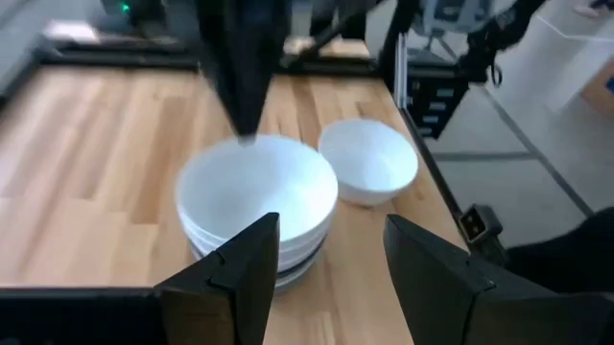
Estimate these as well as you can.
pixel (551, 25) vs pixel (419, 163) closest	pixel (419, 163)
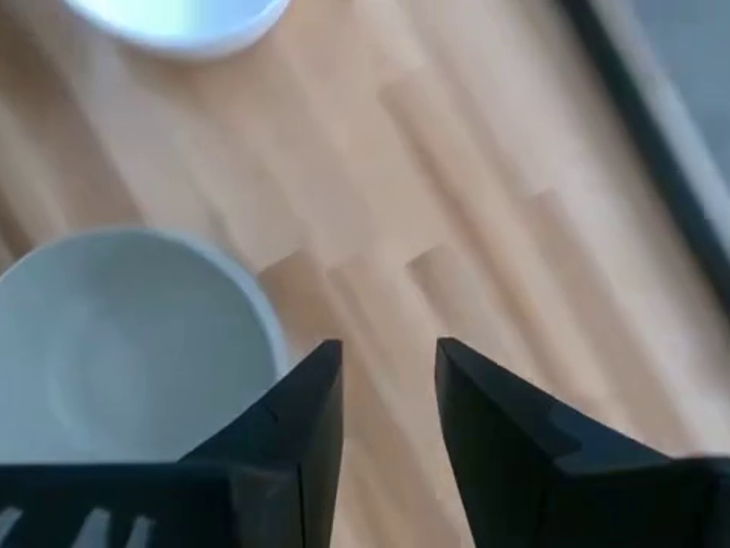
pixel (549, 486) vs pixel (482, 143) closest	pixel (549, 486)
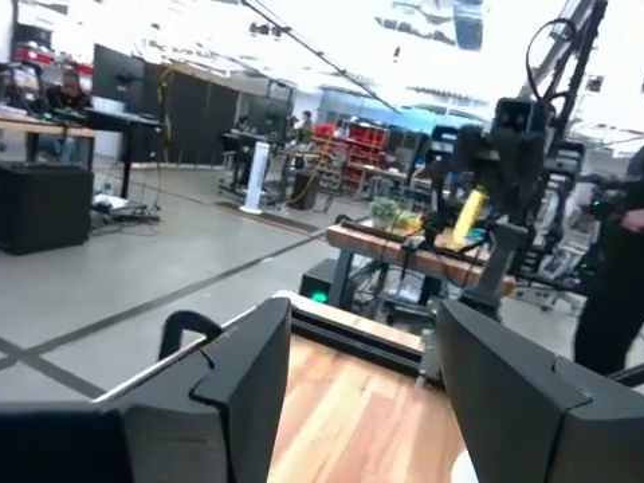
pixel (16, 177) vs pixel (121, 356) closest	pixel (121, 356)
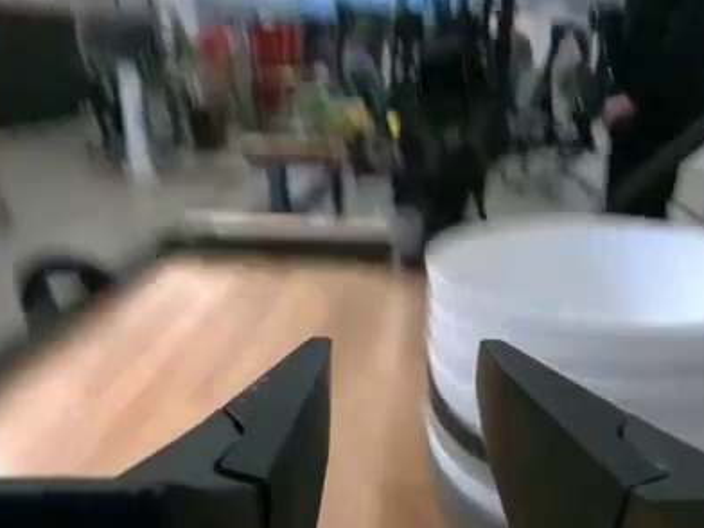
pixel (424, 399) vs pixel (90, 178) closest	pixel (424, 399)
